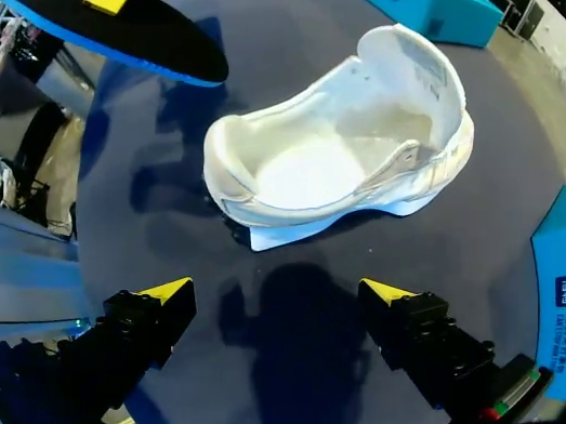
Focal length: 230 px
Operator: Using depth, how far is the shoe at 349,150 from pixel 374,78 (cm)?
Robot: around 7.7 cm
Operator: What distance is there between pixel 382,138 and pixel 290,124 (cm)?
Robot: around 9.3 cm
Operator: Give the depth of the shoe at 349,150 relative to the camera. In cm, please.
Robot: around 20.0 cm
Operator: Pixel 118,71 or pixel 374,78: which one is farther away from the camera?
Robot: pixel 118,71
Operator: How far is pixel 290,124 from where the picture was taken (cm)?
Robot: around 16.4 cm
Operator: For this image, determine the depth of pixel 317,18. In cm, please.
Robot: around 30.6 cm
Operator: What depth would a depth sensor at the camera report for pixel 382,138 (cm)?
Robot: around 19.3 cm
